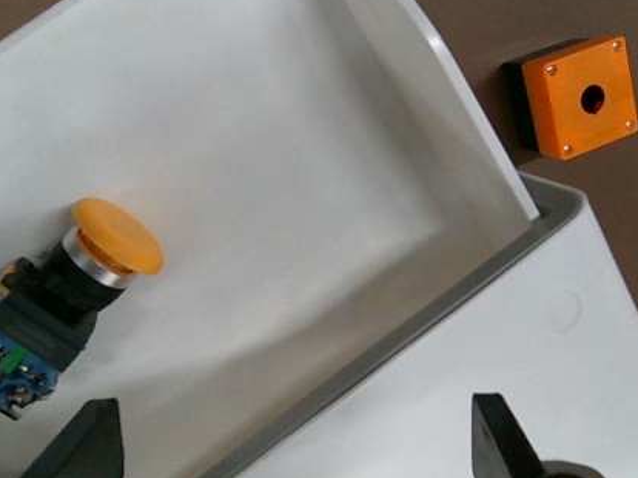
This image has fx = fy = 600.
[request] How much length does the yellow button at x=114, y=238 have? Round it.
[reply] about 4 centimetres
